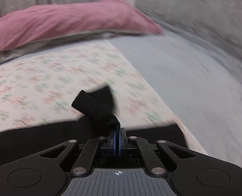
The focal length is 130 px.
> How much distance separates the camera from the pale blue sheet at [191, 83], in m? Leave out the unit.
0.381
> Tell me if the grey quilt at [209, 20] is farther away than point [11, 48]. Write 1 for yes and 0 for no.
1
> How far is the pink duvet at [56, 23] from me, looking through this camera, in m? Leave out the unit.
0.535
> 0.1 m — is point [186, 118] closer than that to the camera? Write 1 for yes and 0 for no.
0
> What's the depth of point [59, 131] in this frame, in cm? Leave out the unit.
21.4
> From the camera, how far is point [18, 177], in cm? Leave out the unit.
4.1
